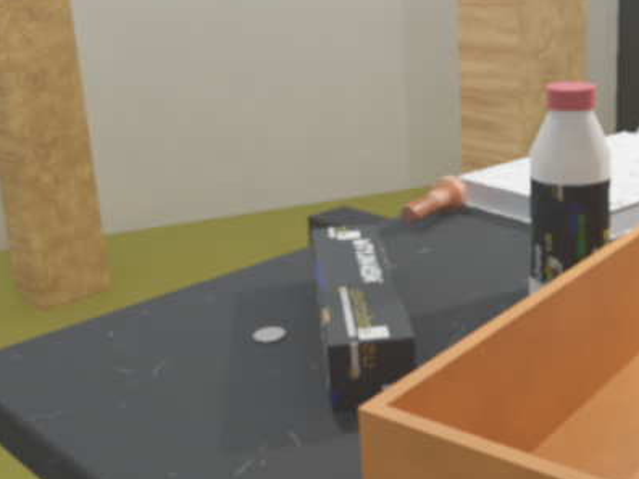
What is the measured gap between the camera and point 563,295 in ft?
1.383

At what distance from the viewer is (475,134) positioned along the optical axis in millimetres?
2774

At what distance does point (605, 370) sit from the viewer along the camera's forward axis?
1.548 feet

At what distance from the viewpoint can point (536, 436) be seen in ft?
1.388

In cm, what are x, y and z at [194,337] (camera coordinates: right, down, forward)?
(-7.5, 6.0, 58.3)

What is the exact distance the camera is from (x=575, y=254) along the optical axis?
56.2 cm

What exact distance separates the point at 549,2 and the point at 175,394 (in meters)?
2.354

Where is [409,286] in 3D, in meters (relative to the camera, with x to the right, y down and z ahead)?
(0.062, 0.032, 0.635)

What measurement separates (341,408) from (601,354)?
0.445ft

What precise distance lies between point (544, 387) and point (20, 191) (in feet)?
8.348

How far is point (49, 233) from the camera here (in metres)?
2.840

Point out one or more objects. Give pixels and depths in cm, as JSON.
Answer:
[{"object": "bottle", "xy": [568, 184], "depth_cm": 54.9}, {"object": "box", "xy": [359, 316], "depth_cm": 49.8}, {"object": "bolt", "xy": [441, 199], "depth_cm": 76.3}]

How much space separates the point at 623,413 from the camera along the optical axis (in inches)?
17.54

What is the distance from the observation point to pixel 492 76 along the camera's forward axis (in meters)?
2.660
